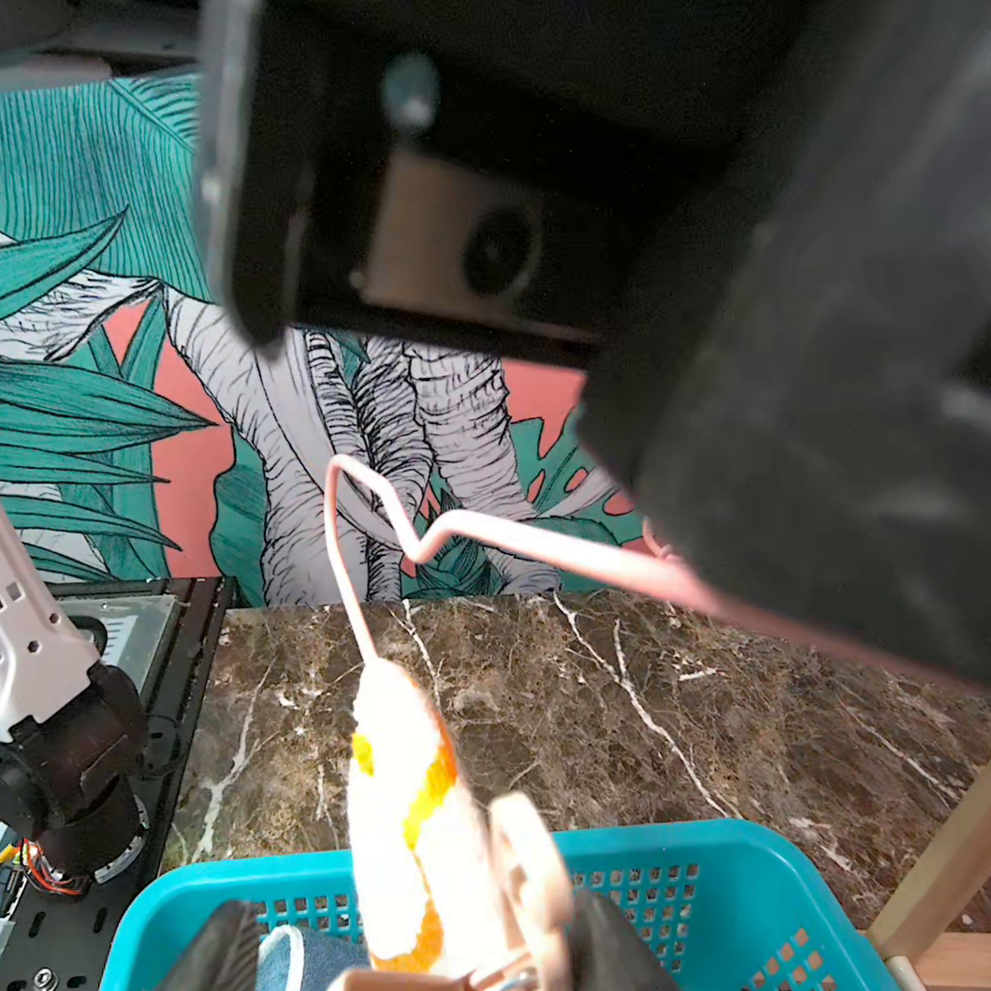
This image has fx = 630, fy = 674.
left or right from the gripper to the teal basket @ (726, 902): right
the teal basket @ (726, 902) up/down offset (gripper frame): down by 21.8 centimeters
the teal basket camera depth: 34.4 centimeters
